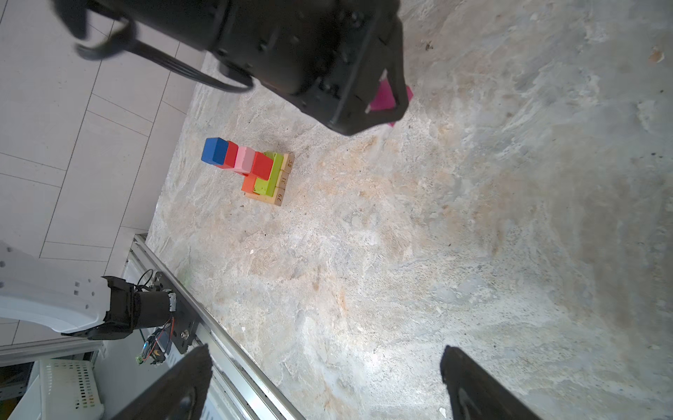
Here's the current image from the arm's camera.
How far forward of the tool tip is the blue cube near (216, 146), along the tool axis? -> To be level with the blue cube near (216, 146), the gripper must still advance 24.8 centimeters.
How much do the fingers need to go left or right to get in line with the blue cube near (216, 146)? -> The lateral move that lines the hand up with the blue cube near (216, 146) is 13.3 centimeters to the left.
